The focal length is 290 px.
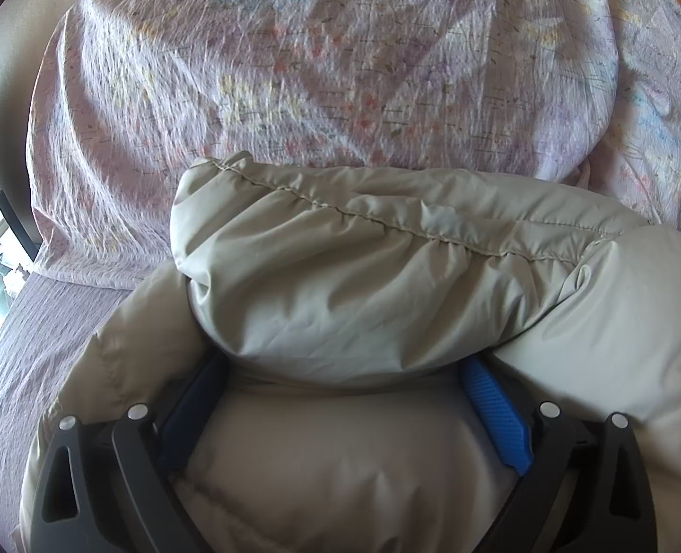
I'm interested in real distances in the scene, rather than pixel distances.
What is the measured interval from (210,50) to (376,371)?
0.16m

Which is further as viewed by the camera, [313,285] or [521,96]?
[521,96]

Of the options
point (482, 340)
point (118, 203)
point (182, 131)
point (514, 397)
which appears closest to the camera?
point (514, 397)

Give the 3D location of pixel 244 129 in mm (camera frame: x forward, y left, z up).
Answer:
(122, 47, 71)

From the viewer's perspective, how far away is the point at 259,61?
10.0cm

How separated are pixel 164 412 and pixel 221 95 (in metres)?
0.14

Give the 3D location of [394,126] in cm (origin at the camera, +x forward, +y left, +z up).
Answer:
(11.4, -2.4, 6.6)

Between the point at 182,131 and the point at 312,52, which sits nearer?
the point at 312,52

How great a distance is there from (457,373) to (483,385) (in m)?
0.02

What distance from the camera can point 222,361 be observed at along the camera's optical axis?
10.2 centimetres

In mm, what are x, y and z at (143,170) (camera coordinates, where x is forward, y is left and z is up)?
(146, 127, 68)

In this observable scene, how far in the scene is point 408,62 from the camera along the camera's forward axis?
10.3 centimetres

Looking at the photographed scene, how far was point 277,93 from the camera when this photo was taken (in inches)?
4.24

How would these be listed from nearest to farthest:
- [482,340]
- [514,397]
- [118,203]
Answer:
[514,397], [482,340], [118,203]

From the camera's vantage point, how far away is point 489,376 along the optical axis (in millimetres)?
86

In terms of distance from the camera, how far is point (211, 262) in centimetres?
8.3

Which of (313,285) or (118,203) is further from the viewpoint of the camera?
(118,203)

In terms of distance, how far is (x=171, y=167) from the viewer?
0.473 feet

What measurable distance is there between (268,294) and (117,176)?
0.16m

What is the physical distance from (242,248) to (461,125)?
110 millimetres

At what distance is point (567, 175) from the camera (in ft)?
0.38

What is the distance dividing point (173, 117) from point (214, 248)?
0.338 feet

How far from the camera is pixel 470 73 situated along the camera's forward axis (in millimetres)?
103
